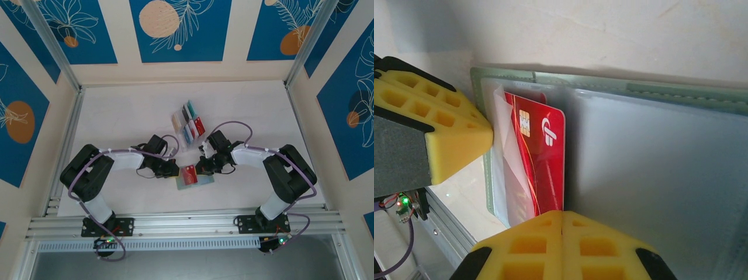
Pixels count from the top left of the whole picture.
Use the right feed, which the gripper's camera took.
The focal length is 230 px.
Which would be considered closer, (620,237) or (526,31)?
(620,237)

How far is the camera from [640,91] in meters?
0.077

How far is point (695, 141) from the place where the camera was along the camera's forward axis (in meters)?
0.070

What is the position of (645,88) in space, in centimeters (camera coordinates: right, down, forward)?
(2.8, -1.7, 7.5)

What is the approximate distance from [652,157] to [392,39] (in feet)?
0.847

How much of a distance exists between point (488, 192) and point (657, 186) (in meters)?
0.128

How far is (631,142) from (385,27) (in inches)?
10.18

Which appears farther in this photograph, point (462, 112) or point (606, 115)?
point (462, 112)

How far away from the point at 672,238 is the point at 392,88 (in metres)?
0.140

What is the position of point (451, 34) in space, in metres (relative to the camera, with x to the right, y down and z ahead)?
(-0.069, -0.067, 0.145)

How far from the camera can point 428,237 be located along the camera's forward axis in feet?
1.362

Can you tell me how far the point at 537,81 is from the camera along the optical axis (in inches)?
4.21

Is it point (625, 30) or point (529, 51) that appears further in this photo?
point (529, 51)

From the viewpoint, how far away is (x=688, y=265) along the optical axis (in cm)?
8.4

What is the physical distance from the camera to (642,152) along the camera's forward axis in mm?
83

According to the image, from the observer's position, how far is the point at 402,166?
112mm

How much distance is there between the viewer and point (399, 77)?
0.393ft
